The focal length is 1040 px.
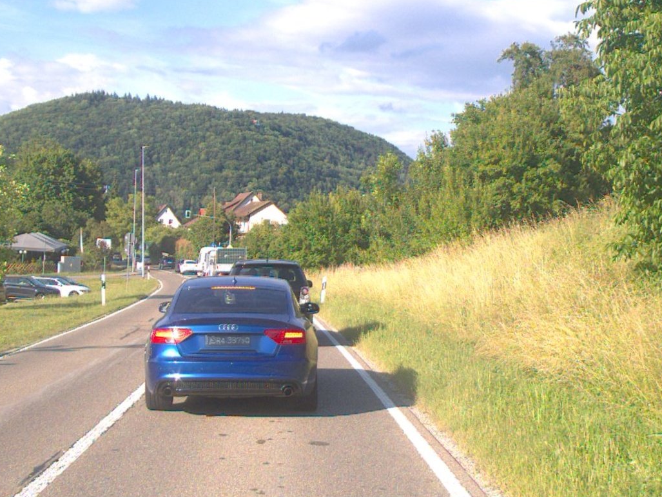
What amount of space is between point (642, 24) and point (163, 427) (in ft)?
29.9

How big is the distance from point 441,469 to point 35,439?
11.8ft

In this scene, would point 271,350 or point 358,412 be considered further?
point 358,412

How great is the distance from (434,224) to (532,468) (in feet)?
102

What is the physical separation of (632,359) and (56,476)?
5.69 metres

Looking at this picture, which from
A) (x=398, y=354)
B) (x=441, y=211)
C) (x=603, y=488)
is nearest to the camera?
(x=603, y=488)

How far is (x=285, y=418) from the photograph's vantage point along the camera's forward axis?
10617 mm

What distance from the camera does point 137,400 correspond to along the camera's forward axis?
1191 centimetres

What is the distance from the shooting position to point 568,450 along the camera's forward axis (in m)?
7.81

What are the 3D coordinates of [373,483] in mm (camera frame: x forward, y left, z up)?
(7422, -305, -1600)

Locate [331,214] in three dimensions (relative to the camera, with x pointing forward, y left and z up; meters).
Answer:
(79.22, -0.04, 2.46)

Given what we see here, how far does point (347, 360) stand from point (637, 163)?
5.53m

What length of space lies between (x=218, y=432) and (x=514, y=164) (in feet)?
122

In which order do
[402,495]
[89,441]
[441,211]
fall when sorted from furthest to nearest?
[441,211] → [89,441] → [402,495]

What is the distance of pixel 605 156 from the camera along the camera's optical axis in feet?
64.4

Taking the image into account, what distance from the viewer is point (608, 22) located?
53.2 ft

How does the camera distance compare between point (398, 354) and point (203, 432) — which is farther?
point (398, 354)

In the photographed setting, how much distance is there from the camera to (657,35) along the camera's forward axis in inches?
585

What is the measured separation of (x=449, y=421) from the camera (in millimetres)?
10308

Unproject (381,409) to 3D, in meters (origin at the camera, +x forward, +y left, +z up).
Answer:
(11.23, -0.55, -1.66)

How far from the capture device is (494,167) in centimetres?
4568

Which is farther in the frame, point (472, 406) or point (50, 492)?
point (472, 406)

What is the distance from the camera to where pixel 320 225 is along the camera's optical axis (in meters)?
77.8
